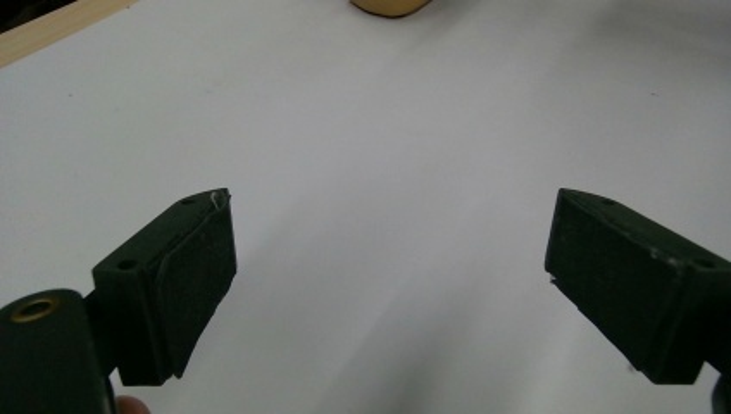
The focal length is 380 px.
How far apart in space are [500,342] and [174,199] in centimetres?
16.9

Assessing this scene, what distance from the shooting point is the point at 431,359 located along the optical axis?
0.144 metres

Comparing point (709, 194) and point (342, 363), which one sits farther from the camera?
point (709, 194)

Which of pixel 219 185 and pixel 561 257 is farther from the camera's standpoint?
pixel 219 185

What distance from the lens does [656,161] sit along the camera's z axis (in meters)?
0.199

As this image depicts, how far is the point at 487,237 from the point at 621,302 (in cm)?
9.9

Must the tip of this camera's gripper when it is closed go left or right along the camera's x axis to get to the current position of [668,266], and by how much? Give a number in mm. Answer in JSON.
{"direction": "right", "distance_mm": 44}

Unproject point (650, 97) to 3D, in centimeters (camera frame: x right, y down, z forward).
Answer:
(17.6, -6.8, 22.9)

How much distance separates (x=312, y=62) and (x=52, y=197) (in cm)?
17.1

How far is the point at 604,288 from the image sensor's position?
80 mm

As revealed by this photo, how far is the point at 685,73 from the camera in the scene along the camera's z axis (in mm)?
242

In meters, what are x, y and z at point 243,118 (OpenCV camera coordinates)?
(-0.074, -0.054, 0.227)

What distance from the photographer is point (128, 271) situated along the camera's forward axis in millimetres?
63

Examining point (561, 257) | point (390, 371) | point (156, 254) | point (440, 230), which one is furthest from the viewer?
point (440, 230)

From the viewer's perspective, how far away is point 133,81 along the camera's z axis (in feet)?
0.823

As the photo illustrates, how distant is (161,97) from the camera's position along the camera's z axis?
24.0 centimetres

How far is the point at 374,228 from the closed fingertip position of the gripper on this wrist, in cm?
6.6

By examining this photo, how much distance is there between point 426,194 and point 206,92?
0.160 m

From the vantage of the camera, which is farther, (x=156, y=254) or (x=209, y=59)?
(x=209, y=59)

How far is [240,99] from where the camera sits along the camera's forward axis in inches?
9.33

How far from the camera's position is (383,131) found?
217 mm

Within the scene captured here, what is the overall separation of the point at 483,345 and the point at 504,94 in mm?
157

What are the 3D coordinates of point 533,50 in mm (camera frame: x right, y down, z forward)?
(117, -109, 259)

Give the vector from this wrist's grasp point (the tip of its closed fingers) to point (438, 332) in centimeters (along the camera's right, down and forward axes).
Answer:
(2.0, 4.3, 3.7)

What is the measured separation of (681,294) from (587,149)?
16.3 cm

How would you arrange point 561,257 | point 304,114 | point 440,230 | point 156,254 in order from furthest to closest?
point 304,114 → point 440,230 → point 561,257 → point 156,254

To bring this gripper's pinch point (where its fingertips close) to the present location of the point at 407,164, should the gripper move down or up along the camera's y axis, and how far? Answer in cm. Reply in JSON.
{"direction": "up", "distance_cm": 3.0}
